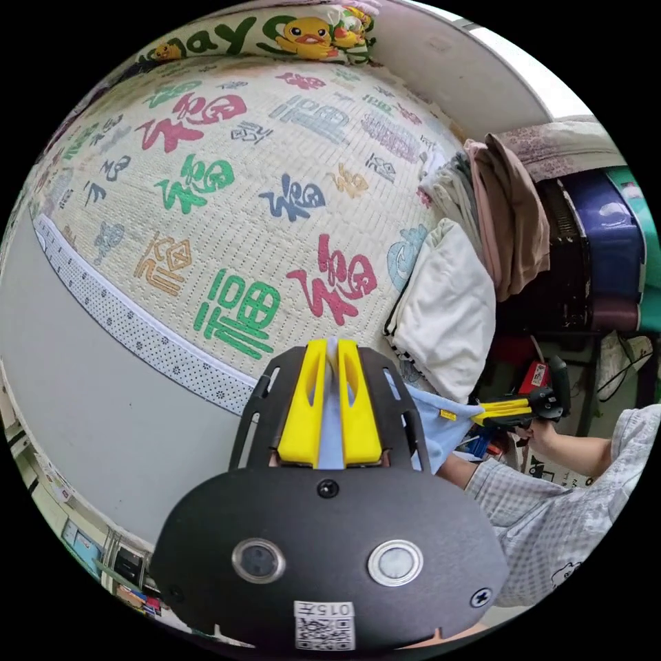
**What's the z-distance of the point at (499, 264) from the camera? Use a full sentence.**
The range from the camera to the point at (499, 264) is 33.3 centimetres.

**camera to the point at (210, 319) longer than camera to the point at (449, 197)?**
No.

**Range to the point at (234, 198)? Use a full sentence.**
The distance from the camera to the point at (234, 198) is 19.5 centimetres.

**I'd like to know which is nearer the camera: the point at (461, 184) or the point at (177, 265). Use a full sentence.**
In the comparison between the point at (461, 184) and the point at (177, 265), the closer to the camera is the point at (177, 265).

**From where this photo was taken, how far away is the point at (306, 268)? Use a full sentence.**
The picture puts the point at (306, 268) at a depth of 24.2 centimetres.

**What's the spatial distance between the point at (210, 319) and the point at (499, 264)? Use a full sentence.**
The vector from the point at (210, 319) to the point at (499, 264) has a length of 57.6 centimetres.

